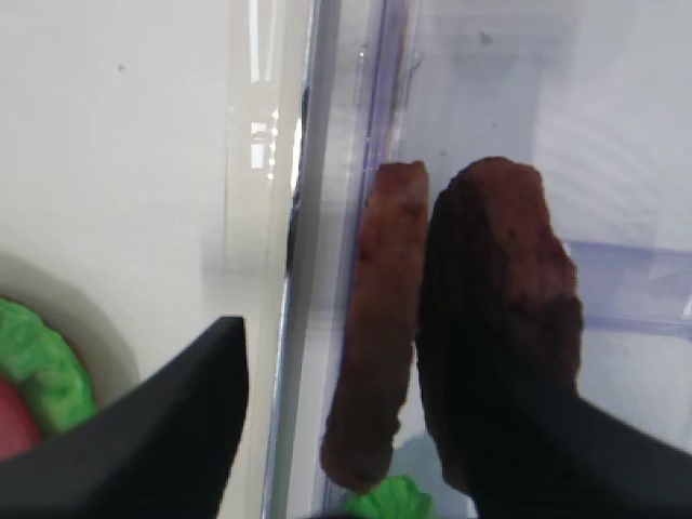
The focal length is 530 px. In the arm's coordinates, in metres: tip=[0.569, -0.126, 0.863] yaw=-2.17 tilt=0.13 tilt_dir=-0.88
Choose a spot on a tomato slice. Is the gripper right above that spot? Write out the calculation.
Tomato slice: pixel (20, 435)
Going straight down, the gripper lands at: (347, 350)
Offset right in the picture: about -0.103 m
Offset up in the picture: about -0.048 m
Picture right, in the arm's axes = (cos(yaw), sin(yaw)) = (cos(-2.17), sin(-2.17)) = (-0.564, -0.826)
Picture up, in the arm's axes = (-sin(yaw), cos(yaw)) = (0.826, -0.564)
Move = offset right * picture right + offset up * picture up = -0.103 * (-0.564, -0.826) + (-0.048) * (0.826, -0.564) = (0.018, 0.112) m
Target = tip + move = (0.569, -0.126) + (0.018, 0.112) = (0.587, -0.014) m
Distance to move = sqrt(0.018^2 + 0.112^2) = 0.113 m
Lined up (within 0.02 m)? 0.113 >= 0.02, so no
